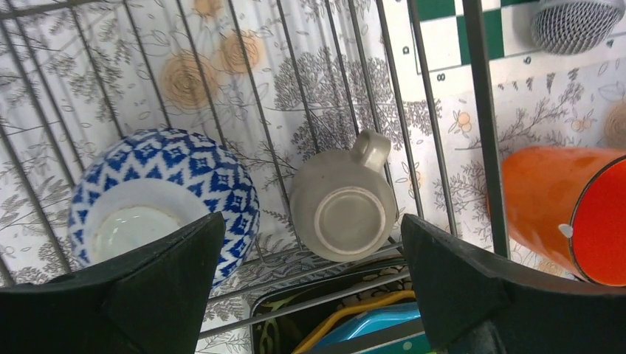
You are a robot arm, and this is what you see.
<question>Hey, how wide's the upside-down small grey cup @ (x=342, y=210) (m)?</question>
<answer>about 0.060 m</answer>
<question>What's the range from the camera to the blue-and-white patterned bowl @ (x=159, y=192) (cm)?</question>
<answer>about 16.5 cm</answer>
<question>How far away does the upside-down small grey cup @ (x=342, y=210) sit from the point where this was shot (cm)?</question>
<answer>about 17.4 cm</answer>
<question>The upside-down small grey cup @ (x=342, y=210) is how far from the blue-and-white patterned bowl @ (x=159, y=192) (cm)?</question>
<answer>about 9.7 cm</answer>
